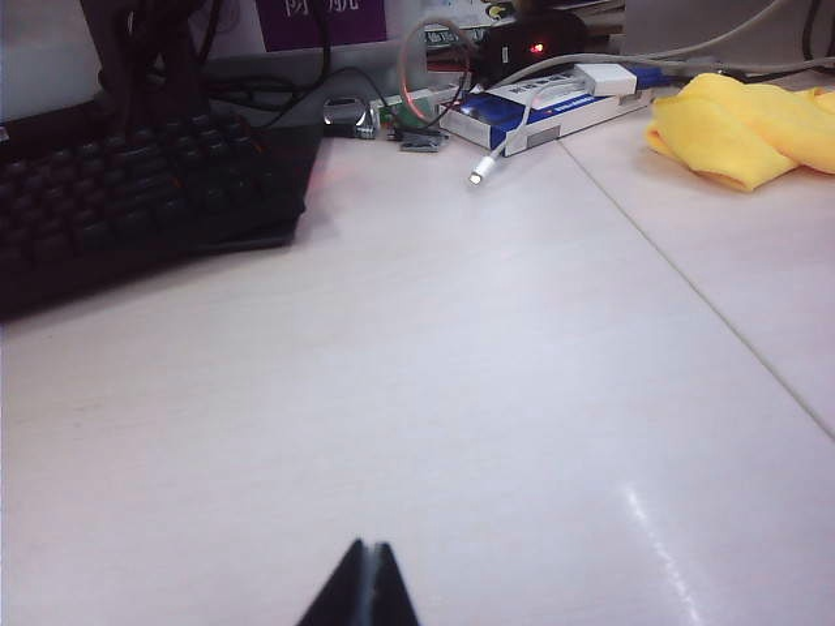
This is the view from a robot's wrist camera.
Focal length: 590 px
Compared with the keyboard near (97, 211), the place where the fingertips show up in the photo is lower.
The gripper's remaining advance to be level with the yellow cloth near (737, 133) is 374 mm.
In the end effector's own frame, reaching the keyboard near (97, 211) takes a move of 203 mm to the left, 46 mm down and 293 mm forward.
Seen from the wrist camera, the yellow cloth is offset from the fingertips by 227 mm to the right.
